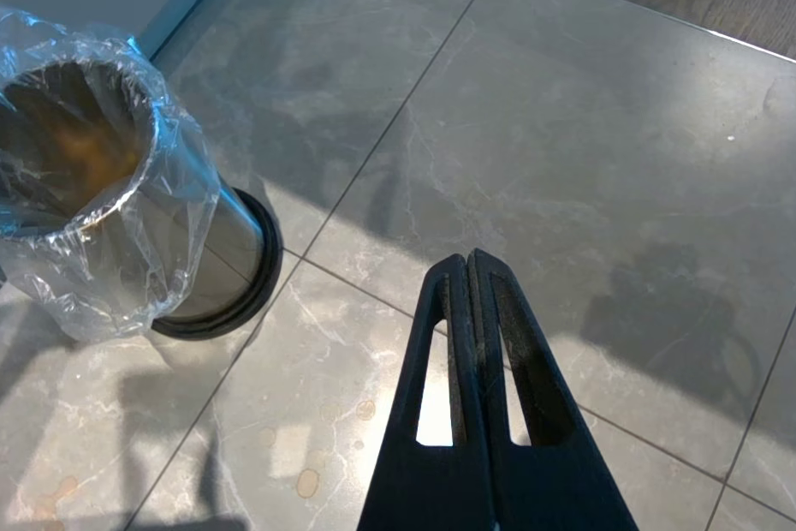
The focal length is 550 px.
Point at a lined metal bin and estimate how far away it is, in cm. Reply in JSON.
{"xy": [103, 197], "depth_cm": 49.3}
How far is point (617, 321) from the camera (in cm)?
69.7
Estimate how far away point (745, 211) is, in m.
0.725
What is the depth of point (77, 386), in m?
0.736
